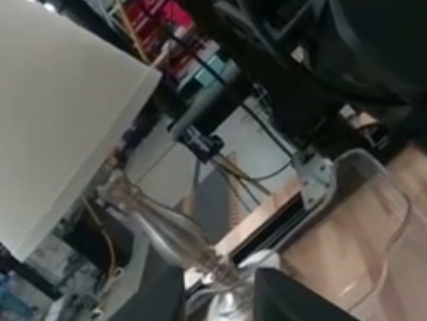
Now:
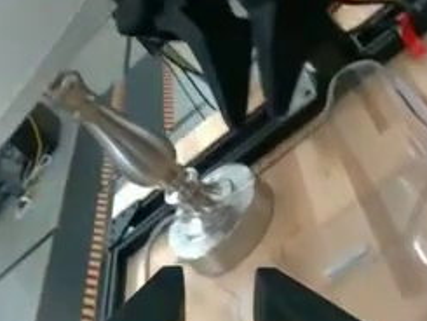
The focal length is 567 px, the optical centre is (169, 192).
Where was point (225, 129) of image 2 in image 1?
[262, 221]
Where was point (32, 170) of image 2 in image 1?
[105, 283]
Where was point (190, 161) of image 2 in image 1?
[231, 251]
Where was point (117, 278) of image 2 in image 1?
out of view
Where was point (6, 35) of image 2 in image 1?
[60, 138]
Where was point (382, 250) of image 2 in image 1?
[385, 313]
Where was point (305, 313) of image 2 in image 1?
on the gripper
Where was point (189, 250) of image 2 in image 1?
out of view
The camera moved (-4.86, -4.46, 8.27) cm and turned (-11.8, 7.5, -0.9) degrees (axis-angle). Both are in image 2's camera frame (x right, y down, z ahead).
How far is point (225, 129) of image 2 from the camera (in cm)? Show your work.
Match in image 1: (262, 221)
Lens distortion: small
Without the rotation = (262, 221) rotated by (11.8, -7.5, 0.9) degrees = (188, 105)
Parallax in x = 188 − 225 = -37 px
Pixels from centre = 188 − 169 = 19 px
Depth = (focal length × move right − pixels from centre × move ahead) ÷ parallax = (567 × (-4.86) − 19 × 8.27) ÷ (-37) = (-2755.62 − 157.13) ÷ (-37) = -2912.75 ÷ (-37) = 78.7 cm
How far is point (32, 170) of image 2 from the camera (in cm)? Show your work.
Match in image 1: (105, 283)
Lens distortion: small
Without the rotation = (105, 283) rotated by (11.8, -7.5, 0.9) degrees = (29, 164)
Parallax in y = 164 − 170 = -6 px, too small to triangulate
Depth by eye ≈ 450.8 cm
